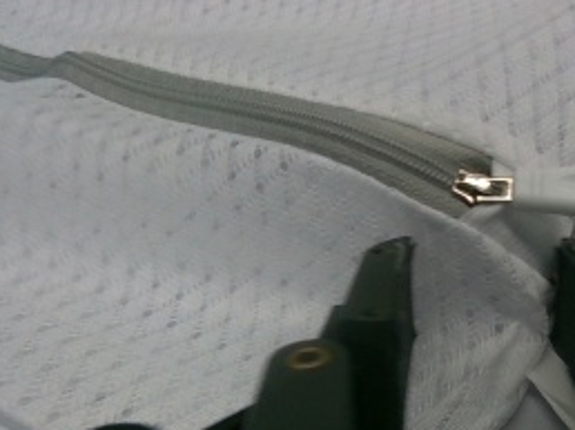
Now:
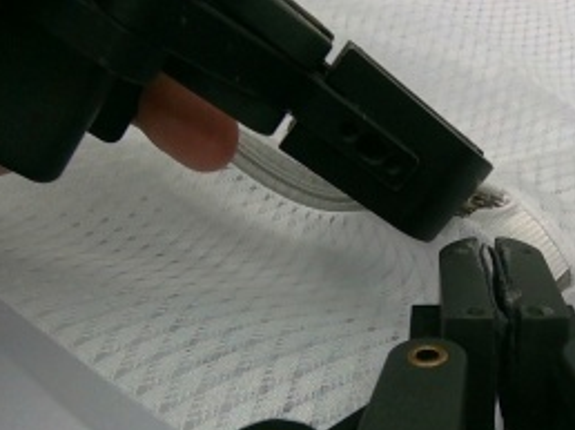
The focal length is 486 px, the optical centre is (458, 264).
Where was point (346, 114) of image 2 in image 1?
moved
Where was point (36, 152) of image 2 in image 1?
moved
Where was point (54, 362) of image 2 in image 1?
out of view
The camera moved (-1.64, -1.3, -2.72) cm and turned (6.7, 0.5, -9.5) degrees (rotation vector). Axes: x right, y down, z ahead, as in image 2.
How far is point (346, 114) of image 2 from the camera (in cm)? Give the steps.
Same point in image 1: it moved, so can't triangulate
Estimated depth ≈ 8.7 cm
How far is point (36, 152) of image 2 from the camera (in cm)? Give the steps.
Same point in image 1: it moved, so can't triangulate
Estimated depth ≈ 8.6 cm
